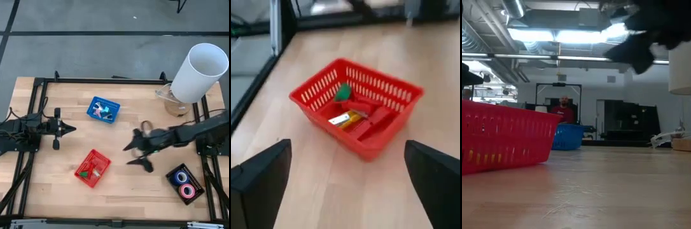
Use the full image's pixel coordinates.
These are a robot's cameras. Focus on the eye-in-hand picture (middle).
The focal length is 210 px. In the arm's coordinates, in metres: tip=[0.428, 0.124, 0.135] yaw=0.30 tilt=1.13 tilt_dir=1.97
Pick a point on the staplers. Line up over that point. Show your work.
Staplers: pixel (366, 121)
Going straight down, the gripper lands at: (372, 228)
Offset right in the picture ≈ 0.012 m (as if seen from straight overhead; perspective puts the point's pixel left of the landing spot)
Offset up in the picture ≈ 0.143 m
Picture right, in the arm's axes = (cos(yaw), sin(yaw)) = (cos(0.30), sin(0.30)) = (0.955, 0.296)
Picture up, in the arm's axes = (-sin(yaw), cos(yaw)) = (-0.296, 0.955)
Move = offset right × picture right + offset up × picture up = 0.012 × (0.955, 0.296) + 0.143 × (-0.296, 0.955) = (-0.031, 0.140) m
New position = tip + move = (0.428, 0.124) + (-0.031, 0.140) = (0.397, 0.264) m
Distance to move = √((-0.031)² + 0.140²) = 0.143 m
Already lined up (within 0.02 m)? 0.143 ≥ 0.02, so no
